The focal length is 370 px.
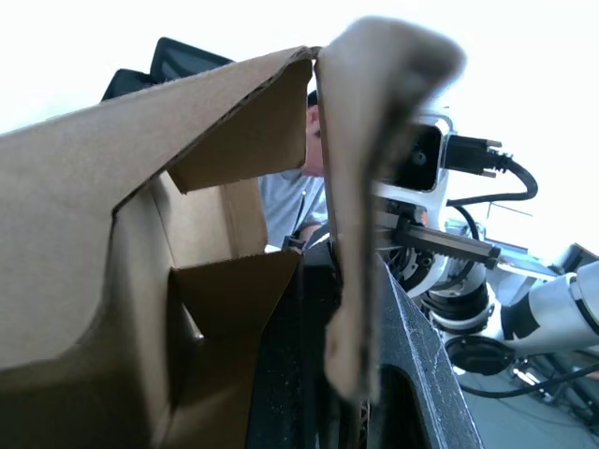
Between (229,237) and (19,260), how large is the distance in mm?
128

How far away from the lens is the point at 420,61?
3.22 inches

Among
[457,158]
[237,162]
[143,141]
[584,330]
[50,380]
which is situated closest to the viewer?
[143,141]

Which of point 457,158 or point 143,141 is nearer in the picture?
point 143,141

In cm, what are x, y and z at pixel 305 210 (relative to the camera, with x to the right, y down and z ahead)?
(1.5, -3.7, 106.8)

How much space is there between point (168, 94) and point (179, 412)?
84 millimetres

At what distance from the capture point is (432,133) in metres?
0.183

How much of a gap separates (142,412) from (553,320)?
1.140 feet

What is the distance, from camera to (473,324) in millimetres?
328

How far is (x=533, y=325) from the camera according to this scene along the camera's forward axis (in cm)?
33.2

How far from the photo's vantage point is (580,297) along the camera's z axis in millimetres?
305

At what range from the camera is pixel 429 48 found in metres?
0.084

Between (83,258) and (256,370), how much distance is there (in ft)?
0.125

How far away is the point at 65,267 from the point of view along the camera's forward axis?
0.224ft

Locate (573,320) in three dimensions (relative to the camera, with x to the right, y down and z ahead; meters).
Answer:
(0.228, 0.081, 0.306)

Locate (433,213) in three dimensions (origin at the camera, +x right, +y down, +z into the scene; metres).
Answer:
(0.072, -0.005, 0.200)

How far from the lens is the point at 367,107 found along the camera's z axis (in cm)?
7.3

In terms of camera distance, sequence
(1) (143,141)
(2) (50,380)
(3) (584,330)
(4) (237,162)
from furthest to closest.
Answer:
1. (3) (584,330)
2. (4) (237,162)
3. (2) (50,380)
4. (1) (143,141)

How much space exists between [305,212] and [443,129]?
889 millimetres

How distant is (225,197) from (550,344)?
317 mm

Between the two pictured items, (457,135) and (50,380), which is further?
(457,135)

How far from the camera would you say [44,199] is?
0.229ft
